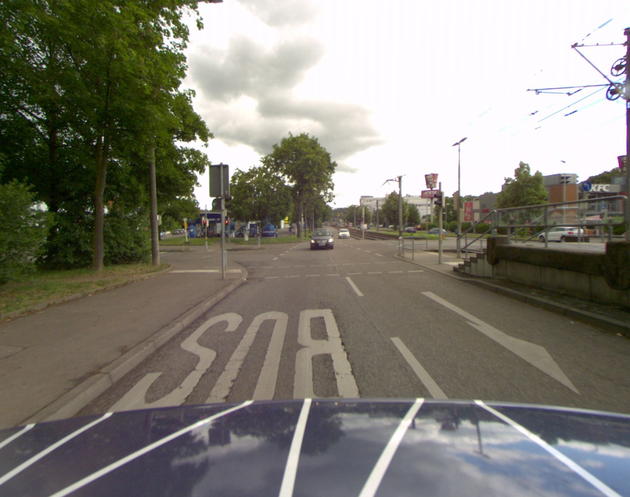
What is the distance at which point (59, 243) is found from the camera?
11.5m

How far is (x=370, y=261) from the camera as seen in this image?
53.0 feet

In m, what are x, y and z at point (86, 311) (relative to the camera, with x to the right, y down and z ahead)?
(-4.58, 1.24, 6.64)

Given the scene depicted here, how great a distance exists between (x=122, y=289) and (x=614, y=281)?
34.0 ft

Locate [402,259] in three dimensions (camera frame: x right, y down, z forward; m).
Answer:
(4.12, 0.51, 15.69)

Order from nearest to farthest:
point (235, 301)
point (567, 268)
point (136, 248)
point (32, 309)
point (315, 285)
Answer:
point (567, 268), point (32, 309), point (235, 301), point (315, 285), point (136, 248)

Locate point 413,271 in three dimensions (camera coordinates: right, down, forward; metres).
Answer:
(3.53, 0.81, 12.03)

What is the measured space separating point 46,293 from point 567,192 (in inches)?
2415

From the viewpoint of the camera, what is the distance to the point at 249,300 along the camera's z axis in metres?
8.32

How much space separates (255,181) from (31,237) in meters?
32.7

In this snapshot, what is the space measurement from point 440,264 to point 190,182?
1381 centimetres

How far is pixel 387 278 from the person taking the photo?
10.6 m

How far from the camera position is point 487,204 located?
66.8 meters

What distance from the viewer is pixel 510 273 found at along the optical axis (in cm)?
783

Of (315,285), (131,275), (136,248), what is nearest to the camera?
(315,285)

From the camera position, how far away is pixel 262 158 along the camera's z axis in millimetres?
46201

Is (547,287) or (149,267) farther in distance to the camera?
(149,267)

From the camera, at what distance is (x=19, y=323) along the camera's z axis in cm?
571

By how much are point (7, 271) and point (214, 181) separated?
5.31m

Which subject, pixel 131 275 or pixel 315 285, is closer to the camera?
pixel 315 285

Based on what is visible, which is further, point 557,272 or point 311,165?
point 311,165

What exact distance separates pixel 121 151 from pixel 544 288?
1220cm

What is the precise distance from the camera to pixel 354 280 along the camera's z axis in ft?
34.6
